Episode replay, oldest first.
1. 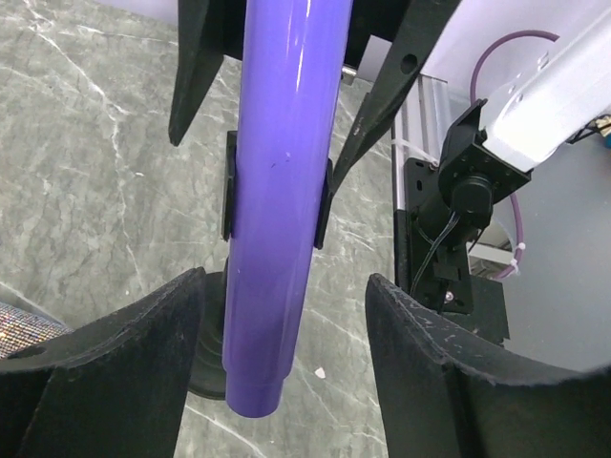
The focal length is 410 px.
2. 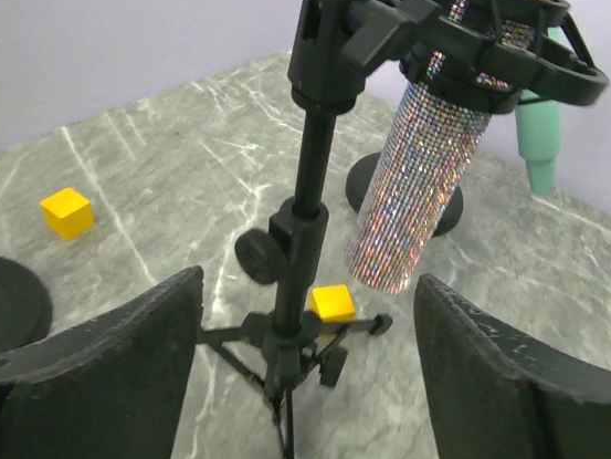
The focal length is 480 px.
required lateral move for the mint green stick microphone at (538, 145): right
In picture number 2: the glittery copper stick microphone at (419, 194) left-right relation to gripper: right
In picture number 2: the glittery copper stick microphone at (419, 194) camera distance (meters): 0.21
